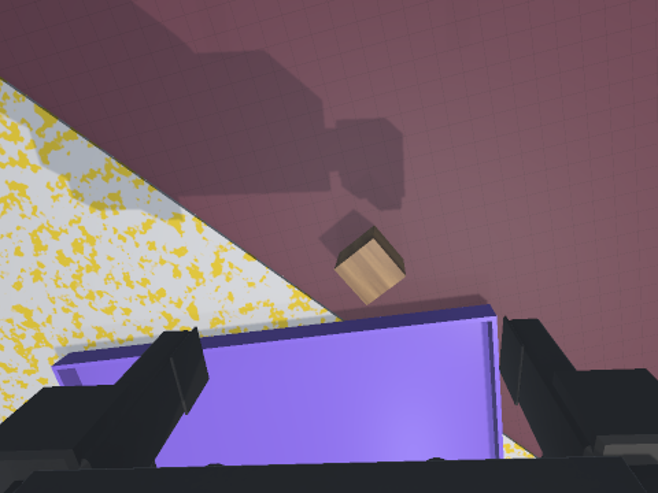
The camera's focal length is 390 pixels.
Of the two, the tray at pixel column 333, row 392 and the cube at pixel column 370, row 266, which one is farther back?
tray
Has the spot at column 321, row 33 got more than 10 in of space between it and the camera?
no
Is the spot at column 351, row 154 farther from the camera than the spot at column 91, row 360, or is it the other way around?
spot at column 91, row 360
